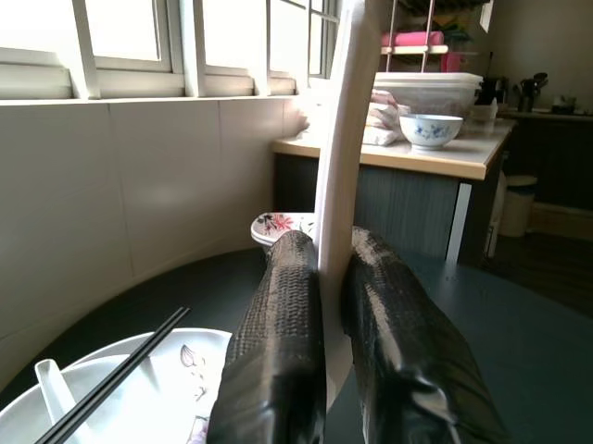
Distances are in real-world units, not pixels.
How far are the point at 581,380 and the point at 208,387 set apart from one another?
0.372 meters

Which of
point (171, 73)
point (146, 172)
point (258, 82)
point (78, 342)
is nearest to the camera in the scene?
point (78, 342)

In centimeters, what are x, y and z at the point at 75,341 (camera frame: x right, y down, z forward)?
(-24.6, 13.8, 41.8)

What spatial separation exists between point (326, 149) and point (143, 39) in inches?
25.60

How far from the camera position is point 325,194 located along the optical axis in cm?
7.7

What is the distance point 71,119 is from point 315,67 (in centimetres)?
72.2

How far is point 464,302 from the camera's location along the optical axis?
53.0cm

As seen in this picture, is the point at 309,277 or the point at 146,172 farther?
the point at 146,172

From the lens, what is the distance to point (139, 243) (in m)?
0.541

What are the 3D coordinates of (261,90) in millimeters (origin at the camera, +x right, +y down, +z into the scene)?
(-76, -287, 836)

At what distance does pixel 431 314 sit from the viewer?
0.063 metres

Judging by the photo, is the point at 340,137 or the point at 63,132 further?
the point at 63,132

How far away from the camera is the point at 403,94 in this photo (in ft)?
2.844

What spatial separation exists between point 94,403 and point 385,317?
0.283 m

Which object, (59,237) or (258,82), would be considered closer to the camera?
(59,237)

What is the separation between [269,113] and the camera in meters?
0.765

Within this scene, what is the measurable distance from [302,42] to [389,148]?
1.340ft

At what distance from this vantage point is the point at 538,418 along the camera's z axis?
0.334 meters

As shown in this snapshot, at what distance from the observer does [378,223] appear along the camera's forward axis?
2.356 feet

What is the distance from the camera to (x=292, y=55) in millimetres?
931

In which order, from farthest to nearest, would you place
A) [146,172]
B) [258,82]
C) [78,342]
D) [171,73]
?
[258,82] > [171,73] > [146,172] > [78,342]

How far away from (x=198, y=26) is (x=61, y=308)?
490 millimetres

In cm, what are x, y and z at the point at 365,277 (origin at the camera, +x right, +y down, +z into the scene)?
(1.4, 1.1, 7.3)
